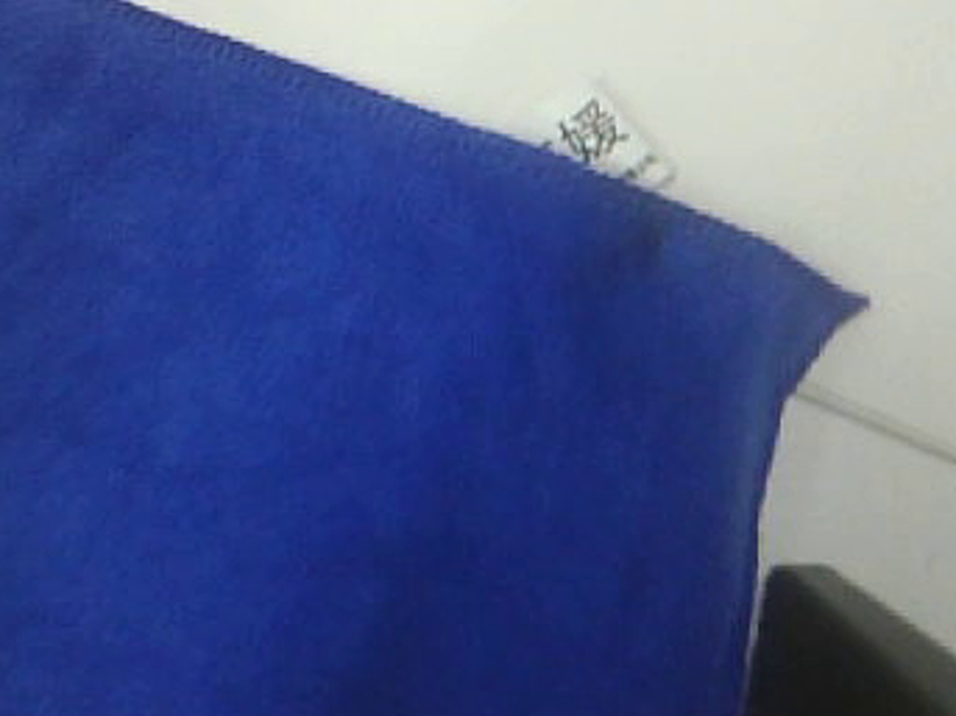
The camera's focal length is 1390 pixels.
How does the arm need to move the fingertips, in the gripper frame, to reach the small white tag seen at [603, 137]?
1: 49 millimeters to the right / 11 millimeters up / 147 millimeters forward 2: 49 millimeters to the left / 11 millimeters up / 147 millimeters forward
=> 1
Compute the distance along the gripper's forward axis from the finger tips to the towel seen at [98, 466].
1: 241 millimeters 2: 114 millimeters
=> 2
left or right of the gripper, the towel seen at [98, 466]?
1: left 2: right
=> 1
